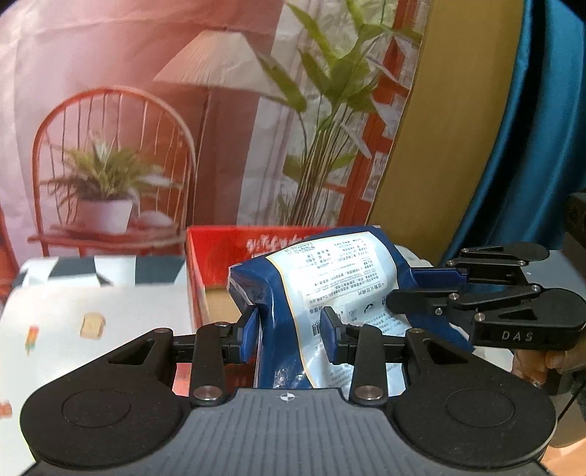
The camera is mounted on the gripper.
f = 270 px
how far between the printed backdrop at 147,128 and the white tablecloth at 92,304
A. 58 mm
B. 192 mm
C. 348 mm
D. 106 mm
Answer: C.
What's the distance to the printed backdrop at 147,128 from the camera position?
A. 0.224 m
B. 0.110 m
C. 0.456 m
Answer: C.
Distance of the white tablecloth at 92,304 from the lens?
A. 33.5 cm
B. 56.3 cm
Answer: A.
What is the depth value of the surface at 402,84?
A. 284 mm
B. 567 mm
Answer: B.
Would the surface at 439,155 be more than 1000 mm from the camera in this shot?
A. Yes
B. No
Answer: B.
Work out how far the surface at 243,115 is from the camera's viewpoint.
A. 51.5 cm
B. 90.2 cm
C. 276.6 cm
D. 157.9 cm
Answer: A.
